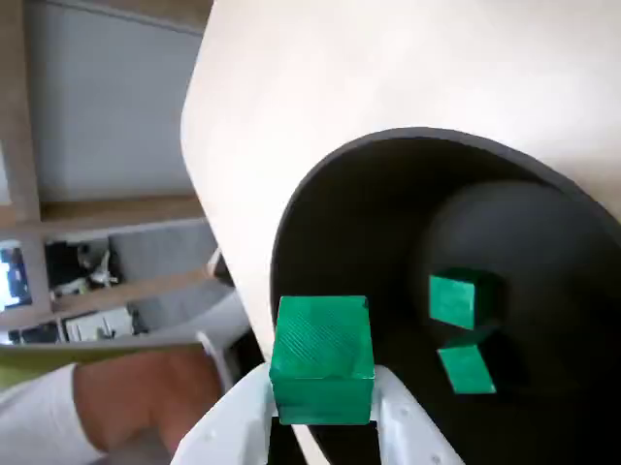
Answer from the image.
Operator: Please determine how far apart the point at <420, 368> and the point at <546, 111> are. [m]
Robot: It comes to 0.139 metres.
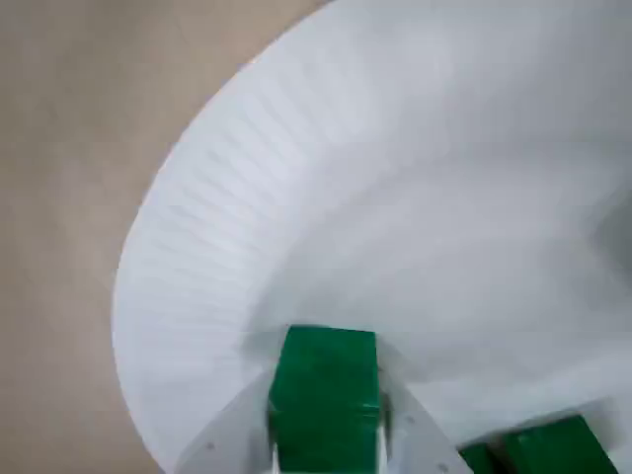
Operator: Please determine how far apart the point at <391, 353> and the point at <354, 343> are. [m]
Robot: It comes to 0.017 metres.
